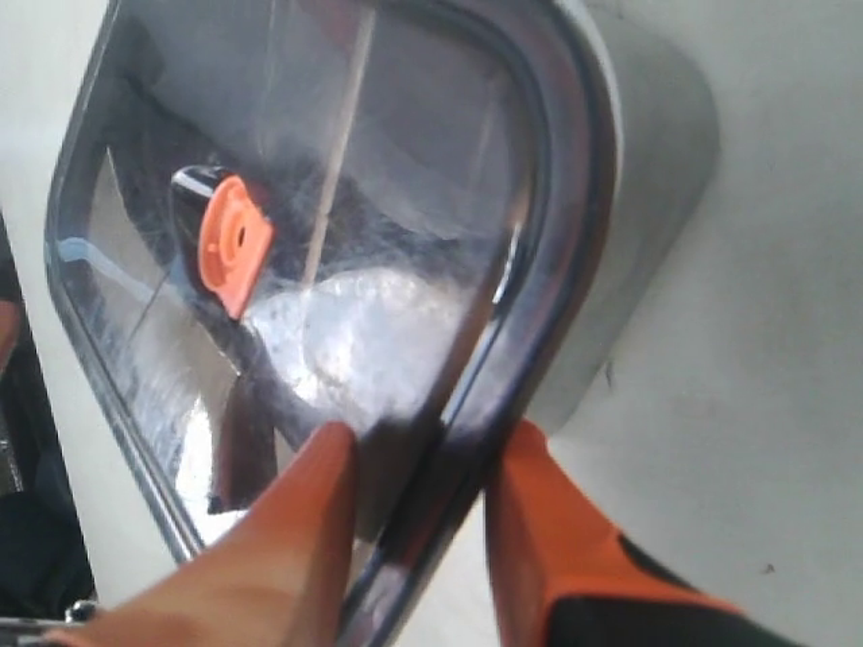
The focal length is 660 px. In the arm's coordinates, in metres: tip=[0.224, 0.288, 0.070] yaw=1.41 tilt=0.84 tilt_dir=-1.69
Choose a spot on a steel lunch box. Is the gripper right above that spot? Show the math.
Steel lunch box: pixel (391, 175)
Going straight down, the gripper lands at: (426, 471)
Offset right in the image ≈ -0.030 m
Offset up in the image ≈ 0.047 m
Image right, in the arm's axes = (cos(yaw), sin(yaw)) = (cos(1.41), sin(1.41)) = (0.160, 0.987)
Image up, in the arm's axes = (-sin(yaw), cos(yaw)) = (-0.987, 0.160)
Move = offset right × image right + offset up × image up = -0.030 × (0.160, 0.987) + 0.047 × (-0.987, 0.160) = (-0.051, -0.022) m
New position = tip + move = (0.224, 0.288) + (-0.051, -0.022) = (0.173, 0.266) m
Length of the move = √((-0.051)² + (-0.022)²) = 0.056 m
Lined up (within 0.02 m)? 0.056 ≥ 0.02, so no
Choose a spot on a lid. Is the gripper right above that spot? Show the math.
Lid: pixel (379, 202)
Going straight down, the gripper lands at: (426, 471)
Offset right in the image ≈ -0.031 m
Offset up in the image ≈ 0.042 m
Image right, in the arm's axes = (cos(yaw), sin(yaw)) = (cos(1.41), sin(1.41)) = (0.160, 0.987)
Image up, in the arm's axes = (-sin(yaw), cos(yaw)) = (-0.987, 0.160)
Move = offset right × image right + offset up × image up = -0.031 × (0.160, 0.987) + 0.042 × (-0.987, 0.160) = (-0.046, -0.024) m
New position = tip + move = (0.224, 0.288) + (-0.046, -0.024) = (0.178, 0.264) m
Length of the move = √((-0.046)² + (-0.024)²) = 0.052 m
Lined up (within 0.02 m)? 0.052 ≥ 0.02, so no
